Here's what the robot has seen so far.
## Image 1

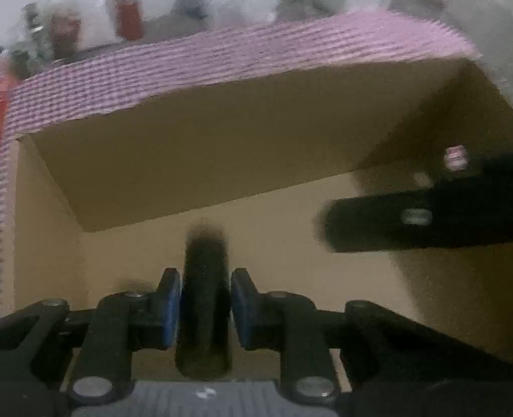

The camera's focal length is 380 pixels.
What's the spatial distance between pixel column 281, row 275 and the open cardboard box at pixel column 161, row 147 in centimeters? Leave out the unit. 11.6
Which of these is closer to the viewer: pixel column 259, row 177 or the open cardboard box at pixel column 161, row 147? open cardboard box at pixel column 161, row 147
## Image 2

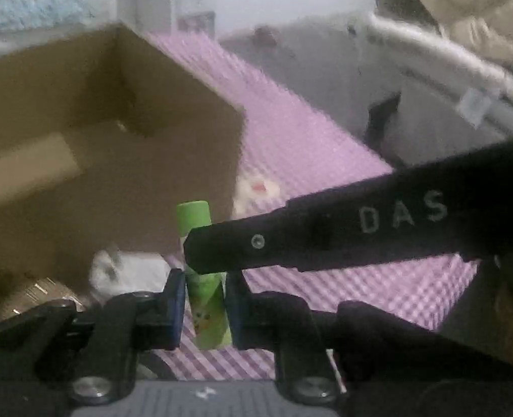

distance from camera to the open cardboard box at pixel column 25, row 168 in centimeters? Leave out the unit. 33.2
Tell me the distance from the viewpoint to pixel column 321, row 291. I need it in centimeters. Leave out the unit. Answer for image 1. 25.1
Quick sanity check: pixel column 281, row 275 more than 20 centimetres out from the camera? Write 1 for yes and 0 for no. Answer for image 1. 1
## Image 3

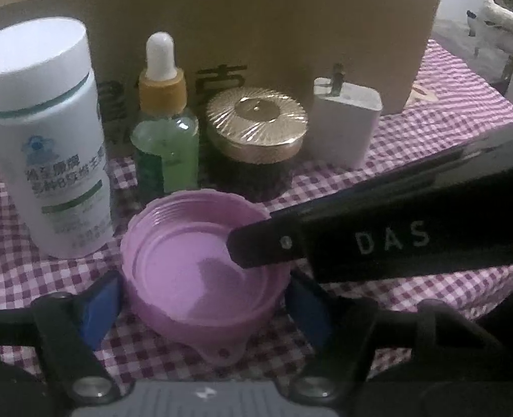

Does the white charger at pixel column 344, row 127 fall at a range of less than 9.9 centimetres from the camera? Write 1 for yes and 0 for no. 0
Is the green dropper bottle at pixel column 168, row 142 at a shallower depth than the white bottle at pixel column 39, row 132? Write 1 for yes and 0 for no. 0
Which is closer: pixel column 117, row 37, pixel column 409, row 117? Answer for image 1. pixel column 409, row 117
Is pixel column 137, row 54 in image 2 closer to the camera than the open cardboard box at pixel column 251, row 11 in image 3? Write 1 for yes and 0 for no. 0
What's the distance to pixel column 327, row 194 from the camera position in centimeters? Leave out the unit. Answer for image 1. 29.2
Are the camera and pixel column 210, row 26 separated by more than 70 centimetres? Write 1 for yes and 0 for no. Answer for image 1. 1
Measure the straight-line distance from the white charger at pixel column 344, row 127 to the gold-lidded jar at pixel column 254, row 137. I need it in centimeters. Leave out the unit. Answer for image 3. 6.9
